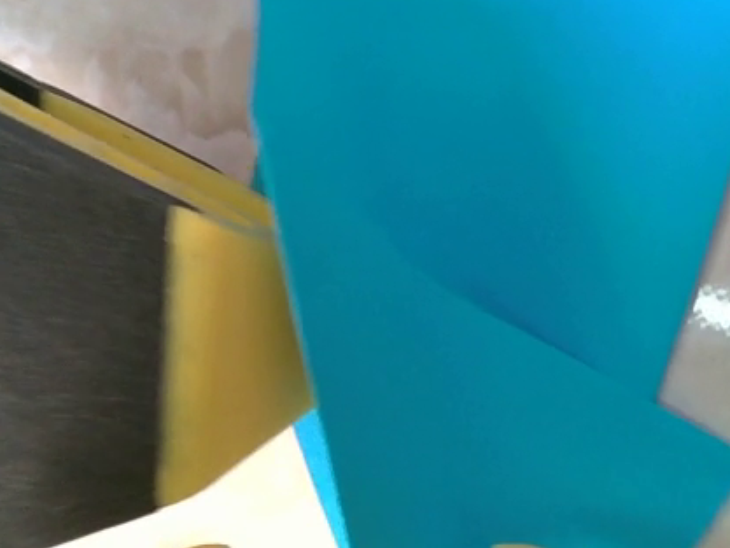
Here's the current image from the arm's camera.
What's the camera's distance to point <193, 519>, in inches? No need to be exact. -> That's 7 inches.
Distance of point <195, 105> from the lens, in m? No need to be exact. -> That's 0.17 metres.
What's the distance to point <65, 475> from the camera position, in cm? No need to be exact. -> It's roughly 7 centimetres from the lens.
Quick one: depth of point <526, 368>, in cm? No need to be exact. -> It's 11 centimetres away.
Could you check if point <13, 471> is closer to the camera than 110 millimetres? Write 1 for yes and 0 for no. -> 1
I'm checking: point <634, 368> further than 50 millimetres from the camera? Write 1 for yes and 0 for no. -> 1
